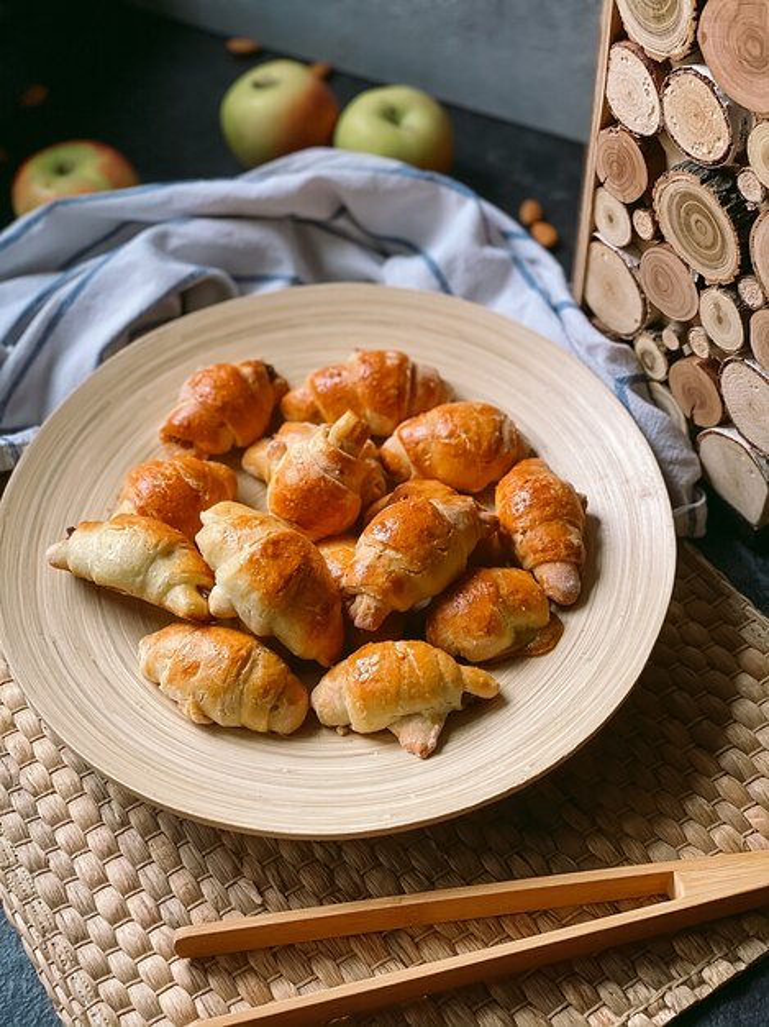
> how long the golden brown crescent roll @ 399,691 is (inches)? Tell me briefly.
close to 3.3 inches
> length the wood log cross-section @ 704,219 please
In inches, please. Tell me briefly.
I'd put the wood log cross-section @ 704,219 at 2.4 inches.
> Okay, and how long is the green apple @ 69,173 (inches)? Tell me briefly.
Looks like 2.9 inches.
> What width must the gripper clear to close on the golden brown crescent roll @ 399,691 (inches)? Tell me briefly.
Roughly 2.0 inches.
